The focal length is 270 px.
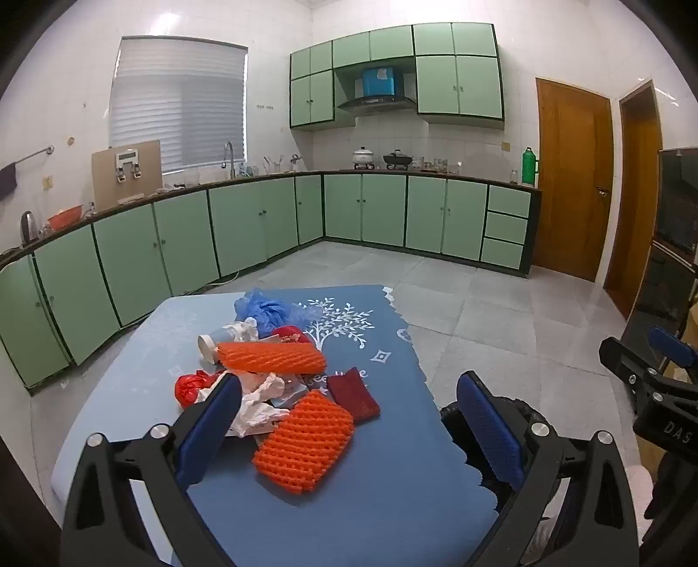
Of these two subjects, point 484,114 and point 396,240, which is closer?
point 484,114

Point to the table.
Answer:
(100, 406)

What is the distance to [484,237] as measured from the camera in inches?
78.98

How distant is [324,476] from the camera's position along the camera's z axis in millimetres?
231

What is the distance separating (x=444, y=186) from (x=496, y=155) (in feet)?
2.562

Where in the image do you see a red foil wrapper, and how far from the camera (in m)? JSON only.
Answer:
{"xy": [192, 386], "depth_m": 0.291}

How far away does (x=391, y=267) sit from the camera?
2.136 metres

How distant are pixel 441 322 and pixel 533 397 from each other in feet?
2.162

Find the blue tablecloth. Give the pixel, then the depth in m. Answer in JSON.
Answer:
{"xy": [393, 480], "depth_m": 0.225}

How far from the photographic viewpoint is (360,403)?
312mm

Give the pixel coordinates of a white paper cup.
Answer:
[214, 345]

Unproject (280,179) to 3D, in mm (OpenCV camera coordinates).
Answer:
(-598, -1018, 2110)

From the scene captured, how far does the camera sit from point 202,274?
1717 millimetres

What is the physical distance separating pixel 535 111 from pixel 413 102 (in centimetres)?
123.8

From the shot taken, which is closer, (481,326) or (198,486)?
(198,486)

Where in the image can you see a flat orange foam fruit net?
(306, 441)

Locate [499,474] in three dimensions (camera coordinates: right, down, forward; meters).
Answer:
(0.048, 0.057, 0.062)

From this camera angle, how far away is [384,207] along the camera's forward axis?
2383 mm

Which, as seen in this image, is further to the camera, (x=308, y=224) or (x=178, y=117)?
(x=308, y=224)

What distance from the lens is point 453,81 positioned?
160.3cm

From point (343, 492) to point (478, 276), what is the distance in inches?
81.85

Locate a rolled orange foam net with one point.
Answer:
[271,358]

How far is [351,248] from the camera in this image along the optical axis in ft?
8.470
